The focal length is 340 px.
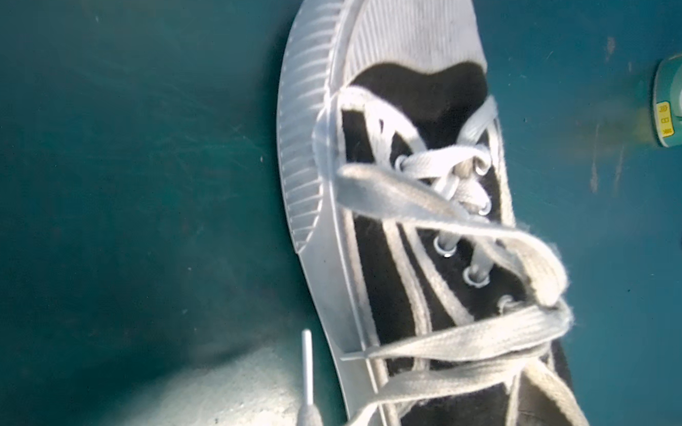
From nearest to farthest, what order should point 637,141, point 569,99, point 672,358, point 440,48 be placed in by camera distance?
1. point 440,48
2. point 569,99
3. point 637,141
4. point 672,358

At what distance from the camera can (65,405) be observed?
91 millimetres

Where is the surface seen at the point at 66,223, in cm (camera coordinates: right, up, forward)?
(-8.4, -0.3, 9.7)

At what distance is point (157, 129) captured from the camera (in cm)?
11.5

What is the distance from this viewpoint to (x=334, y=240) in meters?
0.120

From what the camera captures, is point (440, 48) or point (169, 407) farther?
point (440, 48)

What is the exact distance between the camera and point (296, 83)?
0.416 feet

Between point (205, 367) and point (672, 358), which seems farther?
point (672, 358)

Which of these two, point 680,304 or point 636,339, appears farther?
point 680,304

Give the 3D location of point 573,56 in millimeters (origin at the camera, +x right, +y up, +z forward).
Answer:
(166, 103, 290)

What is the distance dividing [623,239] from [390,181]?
34.1cm

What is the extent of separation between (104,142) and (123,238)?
1.12 inches

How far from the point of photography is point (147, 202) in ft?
0.363

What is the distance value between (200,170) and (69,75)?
44 millimetres

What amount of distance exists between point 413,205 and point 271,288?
0.066 meters

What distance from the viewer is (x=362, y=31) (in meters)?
0.123

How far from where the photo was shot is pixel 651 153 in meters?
0.383

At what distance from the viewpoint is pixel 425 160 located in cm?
12.9

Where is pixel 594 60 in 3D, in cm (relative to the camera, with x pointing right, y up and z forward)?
(19.2, 10.6, 30.9)

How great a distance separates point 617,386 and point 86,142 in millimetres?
451

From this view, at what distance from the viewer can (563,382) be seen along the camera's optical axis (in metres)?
0.133

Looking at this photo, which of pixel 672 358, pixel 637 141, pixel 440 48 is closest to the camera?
pixel 440 48

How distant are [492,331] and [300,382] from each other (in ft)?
0.261
